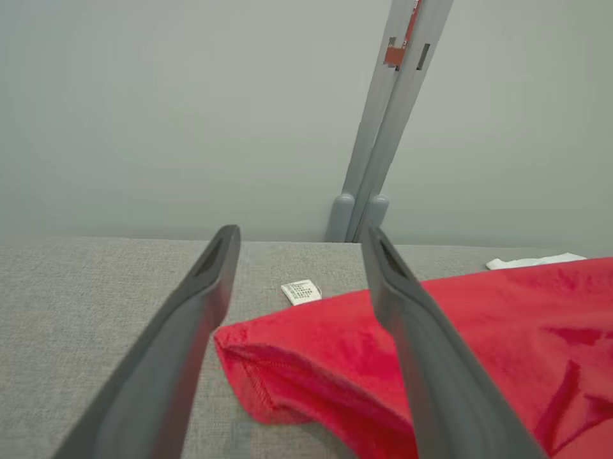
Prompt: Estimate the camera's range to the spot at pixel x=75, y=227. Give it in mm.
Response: Estimated at 563 mm.

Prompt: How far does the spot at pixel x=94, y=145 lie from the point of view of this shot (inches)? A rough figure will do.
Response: That's 18 in.

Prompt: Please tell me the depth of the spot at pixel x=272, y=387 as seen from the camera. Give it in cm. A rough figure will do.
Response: Roughly 17 cm from the viewpoint.

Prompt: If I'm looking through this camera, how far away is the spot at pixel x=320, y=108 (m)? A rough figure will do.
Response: Maybe 0.46 m.

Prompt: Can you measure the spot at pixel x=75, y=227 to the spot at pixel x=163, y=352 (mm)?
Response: About 646 mm apart.

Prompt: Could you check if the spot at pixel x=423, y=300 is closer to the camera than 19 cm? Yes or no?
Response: yes

